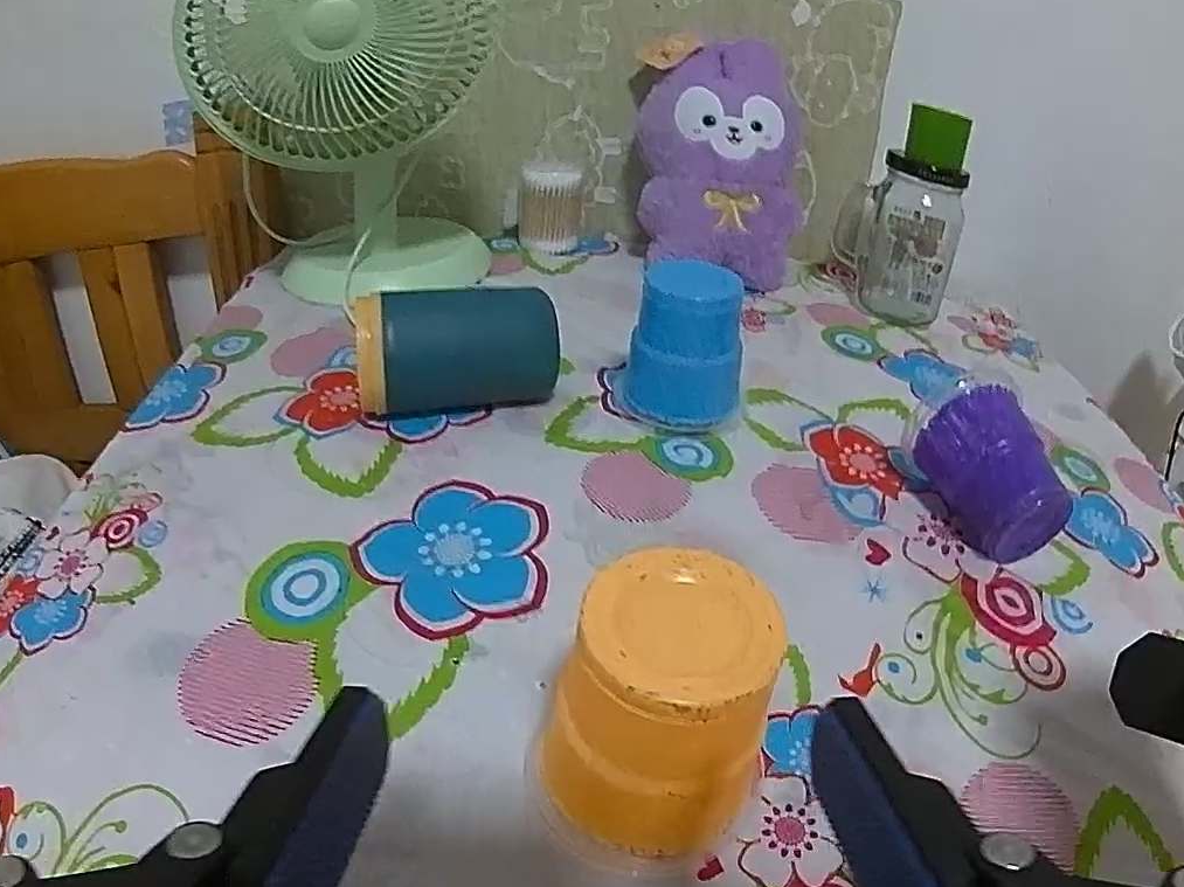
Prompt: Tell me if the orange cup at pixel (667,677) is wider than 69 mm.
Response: Nope.

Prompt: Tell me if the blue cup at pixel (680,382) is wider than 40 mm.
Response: Yep.

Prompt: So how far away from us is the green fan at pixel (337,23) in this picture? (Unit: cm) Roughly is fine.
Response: 33

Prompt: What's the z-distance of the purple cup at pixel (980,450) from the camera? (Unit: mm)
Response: 317

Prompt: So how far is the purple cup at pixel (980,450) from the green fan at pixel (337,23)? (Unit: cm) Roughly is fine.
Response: 43

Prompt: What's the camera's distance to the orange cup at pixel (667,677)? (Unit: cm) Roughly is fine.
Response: 17

